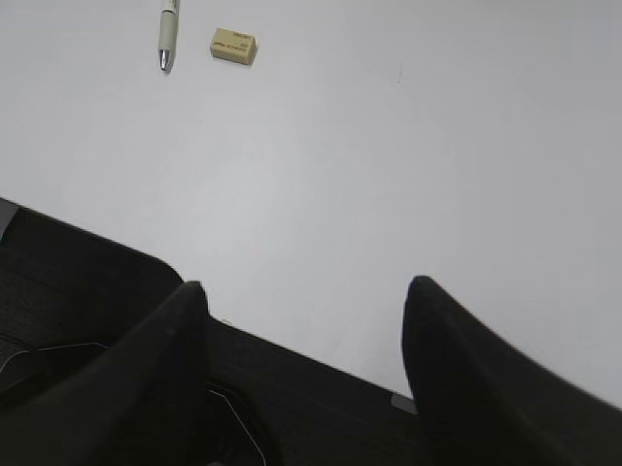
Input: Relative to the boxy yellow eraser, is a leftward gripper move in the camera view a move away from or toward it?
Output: Toward
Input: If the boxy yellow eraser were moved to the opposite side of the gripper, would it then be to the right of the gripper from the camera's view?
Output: Yes
